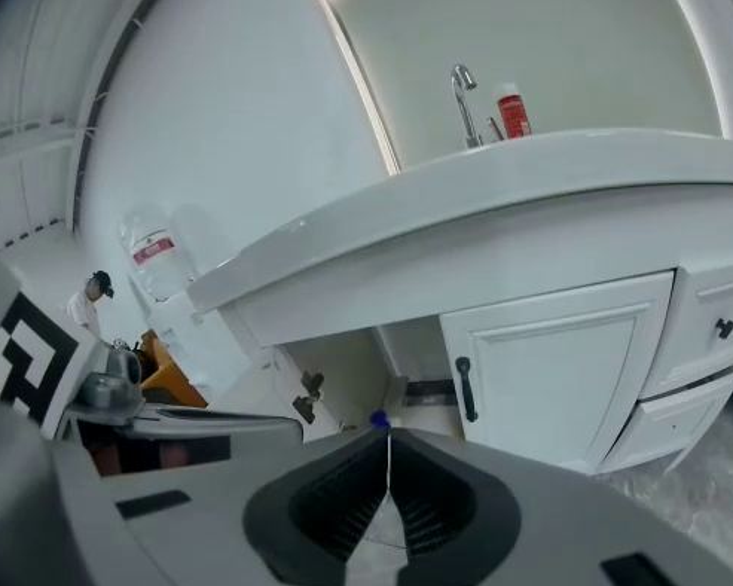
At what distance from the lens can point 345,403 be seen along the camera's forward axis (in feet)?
1.63

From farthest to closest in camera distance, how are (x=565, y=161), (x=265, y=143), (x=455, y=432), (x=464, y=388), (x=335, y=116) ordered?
(x=265, y=143)
(x=335, y=116)
(x=455, y=432)
(x=464, y=388)
(x=565, y=161)

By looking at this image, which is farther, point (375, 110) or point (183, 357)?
point (183, 357)

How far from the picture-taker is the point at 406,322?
0.77m

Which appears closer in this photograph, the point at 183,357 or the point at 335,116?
the point at 335,116

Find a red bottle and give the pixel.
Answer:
[513,115]

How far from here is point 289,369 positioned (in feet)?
1.21

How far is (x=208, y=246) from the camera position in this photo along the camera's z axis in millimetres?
967

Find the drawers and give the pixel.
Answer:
[723, 335]

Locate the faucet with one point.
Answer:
[466, 103]

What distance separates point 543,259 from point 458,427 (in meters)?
0.52

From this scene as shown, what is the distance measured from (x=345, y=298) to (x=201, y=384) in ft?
3.83

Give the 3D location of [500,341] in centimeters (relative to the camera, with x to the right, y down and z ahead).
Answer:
(15.0, 5.3, 22.3)

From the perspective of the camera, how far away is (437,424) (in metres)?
0.54

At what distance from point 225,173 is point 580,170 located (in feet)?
3.50

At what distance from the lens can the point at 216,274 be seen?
268 millimetres

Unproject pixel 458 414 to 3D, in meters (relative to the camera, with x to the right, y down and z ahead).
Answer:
(0.256, 0.341, 0.546)

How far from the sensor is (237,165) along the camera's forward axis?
770mm

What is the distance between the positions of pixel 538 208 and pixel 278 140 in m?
0.83

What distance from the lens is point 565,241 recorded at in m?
0.16
